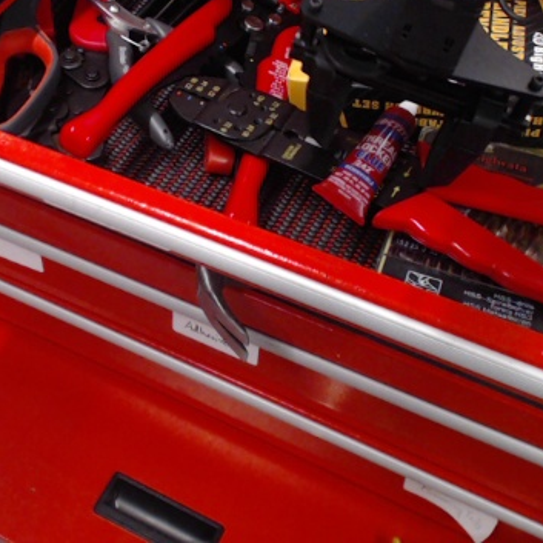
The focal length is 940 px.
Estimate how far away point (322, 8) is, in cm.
37.5
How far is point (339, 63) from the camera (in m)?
0.379
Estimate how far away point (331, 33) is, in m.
0.383
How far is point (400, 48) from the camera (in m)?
0.362
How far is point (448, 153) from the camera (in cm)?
38.8
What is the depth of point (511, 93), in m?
0.361
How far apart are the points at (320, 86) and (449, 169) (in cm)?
6.6
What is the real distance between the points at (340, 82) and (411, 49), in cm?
3.4
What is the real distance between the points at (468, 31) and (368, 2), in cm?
5.1
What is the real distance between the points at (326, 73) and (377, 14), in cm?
3.1
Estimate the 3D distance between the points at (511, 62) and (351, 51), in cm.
6.3
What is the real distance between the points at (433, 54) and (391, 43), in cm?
1.6
